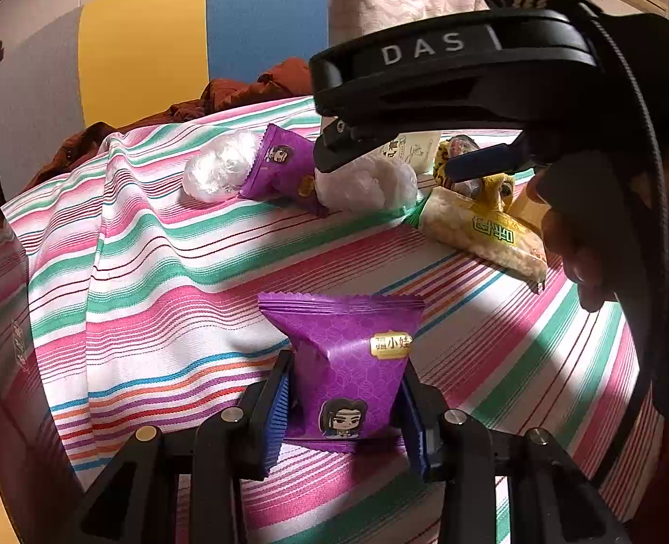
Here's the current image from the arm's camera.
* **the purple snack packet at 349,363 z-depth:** 86 millimetres
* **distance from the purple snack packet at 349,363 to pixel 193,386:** 69 millimetres
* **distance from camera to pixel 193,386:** 106 millimetres
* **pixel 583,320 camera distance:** 155 millimetres
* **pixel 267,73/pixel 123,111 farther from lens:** pixel 123,111
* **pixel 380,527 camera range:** 77 millimetres
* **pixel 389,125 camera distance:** 86 millimetres
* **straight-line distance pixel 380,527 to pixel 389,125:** 142 millimetres
